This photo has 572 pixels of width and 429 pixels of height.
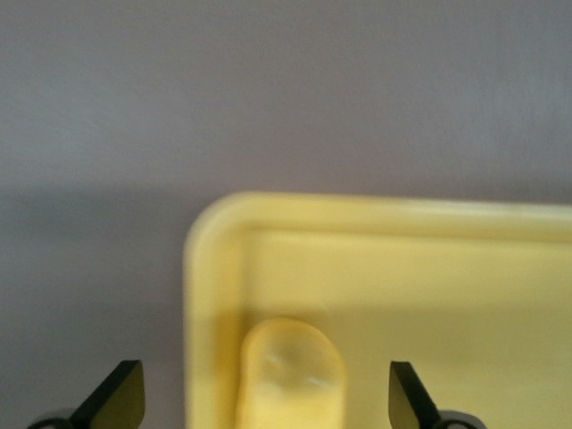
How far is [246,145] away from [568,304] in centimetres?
20.4

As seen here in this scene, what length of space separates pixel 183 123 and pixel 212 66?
3.5 cm

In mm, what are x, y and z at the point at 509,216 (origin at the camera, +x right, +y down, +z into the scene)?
(120, 1, 221)

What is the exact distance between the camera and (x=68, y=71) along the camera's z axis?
0.786 ft

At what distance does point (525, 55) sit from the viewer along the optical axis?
8.73 inches

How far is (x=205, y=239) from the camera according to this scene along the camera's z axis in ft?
0.755

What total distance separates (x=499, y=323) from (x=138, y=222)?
0.713 ft

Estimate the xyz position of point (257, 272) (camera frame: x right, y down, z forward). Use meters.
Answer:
(-0.016, 0.034, 0.240)

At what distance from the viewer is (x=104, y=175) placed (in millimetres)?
244

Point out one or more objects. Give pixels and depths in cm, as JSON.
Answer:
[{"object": "tray", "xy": [483, 292], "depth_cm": 23.3}, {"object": "yellow potato", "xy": [290, 398], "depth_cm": 21.2}]

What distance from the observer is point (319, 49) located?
8.82 inches

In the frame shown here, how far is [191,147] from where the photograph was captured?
0.237 metres

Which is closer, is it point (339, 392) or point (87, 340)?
point (339, 392)

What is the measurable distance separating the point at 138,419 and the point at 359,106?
0.178 m

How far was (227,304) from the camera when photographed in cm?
24.3

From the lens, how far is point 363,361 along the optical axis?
240 millimetres
